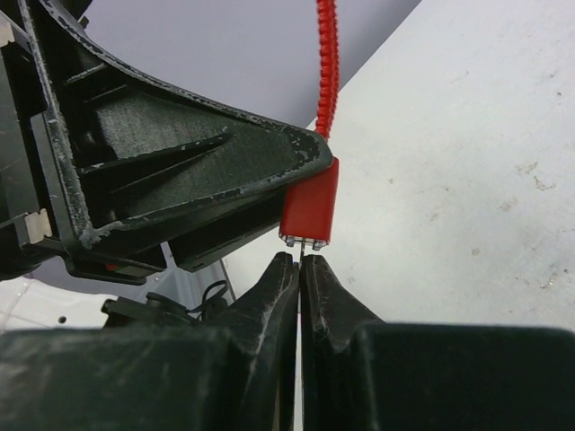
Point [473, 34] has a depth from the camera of 46 centimetres.
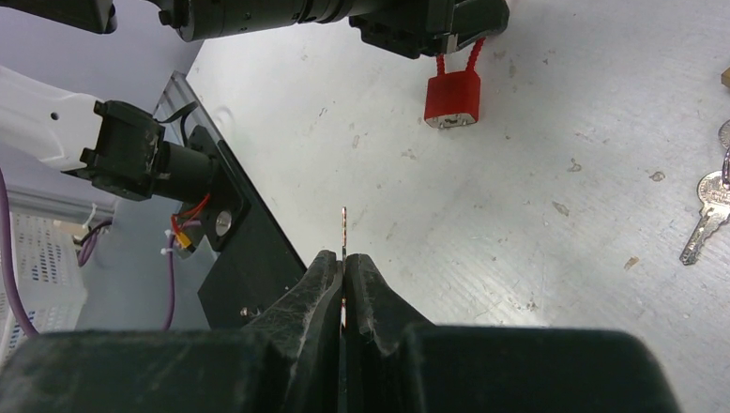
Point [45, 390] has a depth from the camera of 3 centimetres.
